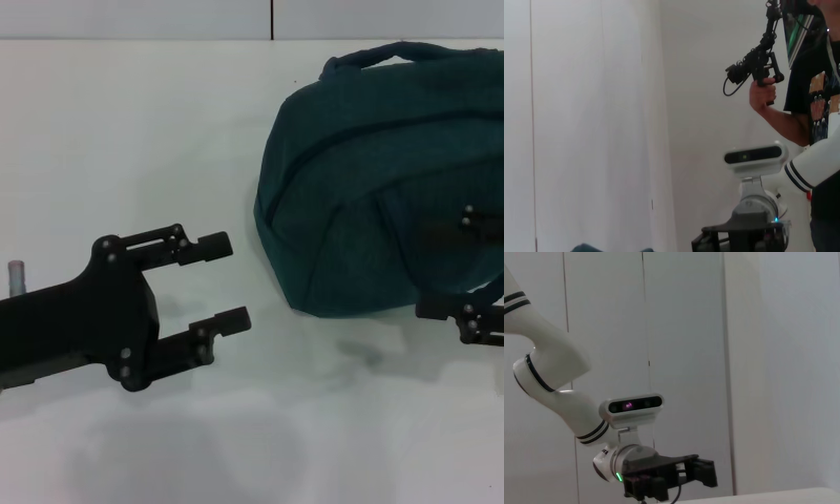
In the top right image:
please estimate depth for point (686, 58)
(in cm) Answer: 183.0 centimeters
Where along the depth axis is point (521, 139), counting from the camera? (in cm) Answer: 64.2 centimeters
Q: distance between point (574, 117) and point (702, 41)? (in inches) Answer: 46.1 inches
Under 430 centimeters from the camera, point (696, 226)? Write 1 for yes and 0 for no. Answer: 1
